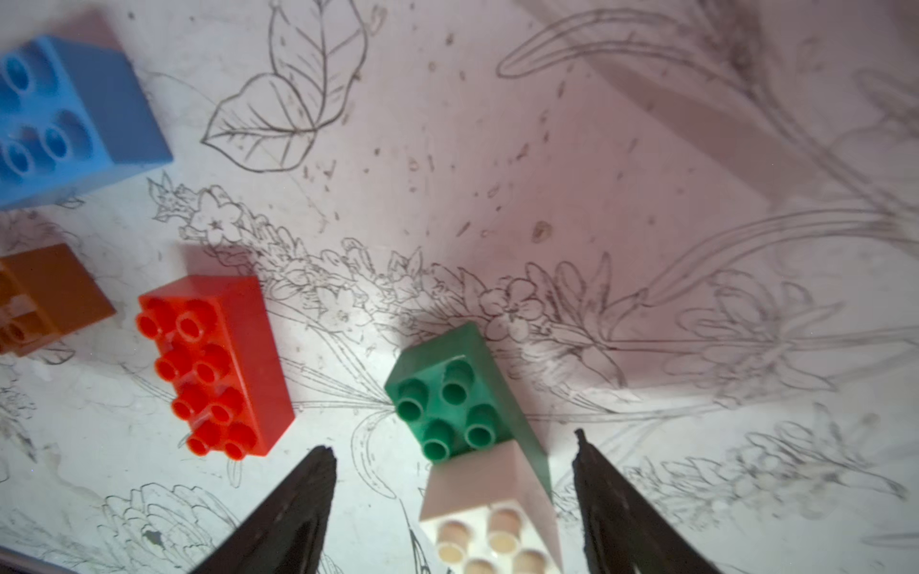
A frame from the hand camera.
What's the vertical misalignment between the gripper heading and the green brick near (x=447, y=397), seen in the wrist cam?
Up by 1.6 cm

What's the vertical misalignment between the gripper heading and the white brick near (x=490, y=516), seen in the wrist cam?
Down by 0.5 cm

how far is the green brick near (x=447, y=397) in front of gripper along the direction its pointing
0.9 cm

How far left or right of the fingertips is the white brick near (x=490, y=516)?
Right by 1.0 cm

